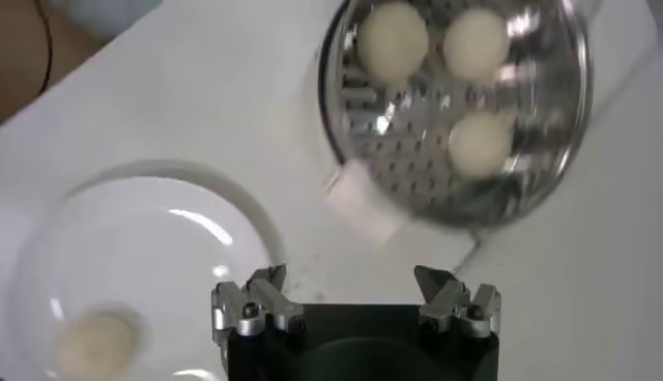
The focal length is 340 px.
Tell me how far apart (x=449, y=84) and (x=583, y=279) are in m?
0.503

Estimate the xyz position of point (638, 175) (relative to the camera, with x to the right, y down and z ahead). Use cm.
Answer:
(57.7, -3.6, 64.8)

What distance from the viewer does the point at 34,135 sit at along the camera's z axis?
41.0 cm

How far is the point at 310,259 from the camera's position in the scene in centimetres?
52.9

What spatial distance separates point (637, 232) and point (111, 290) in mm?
911

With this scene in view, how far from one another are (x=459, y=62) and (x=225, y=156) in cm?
32.3

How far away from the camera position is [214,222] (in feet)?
1.528

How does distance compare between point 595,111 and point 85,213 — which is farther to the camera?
point 595,111

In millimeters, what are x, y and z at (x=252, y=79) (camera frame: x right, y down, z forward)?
(-116, -161, 479)

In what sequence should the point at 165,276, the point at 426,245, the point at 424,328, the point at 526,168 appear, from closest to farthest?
the point at 424,328
the point at 526,168
the point at 165,276
the point at 426,245

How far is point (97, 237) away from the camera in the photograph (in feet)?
1.432

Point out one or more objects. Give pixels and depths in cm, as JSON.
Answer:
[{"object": "steamer", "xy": [549, 155], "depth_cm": 40.0}, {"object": "plate baozi", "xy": [95, 344], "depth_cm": 44.7}]

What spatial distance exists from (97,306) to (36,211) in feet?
0.462

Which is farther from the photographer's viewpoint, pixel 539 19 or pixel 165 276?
pixel 165 276

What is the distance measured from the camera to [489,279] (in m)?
0.601

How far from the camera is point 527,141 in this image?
43.0 cm

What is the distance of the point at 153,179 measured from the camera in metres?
0.431

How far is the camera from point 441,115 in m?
0.403
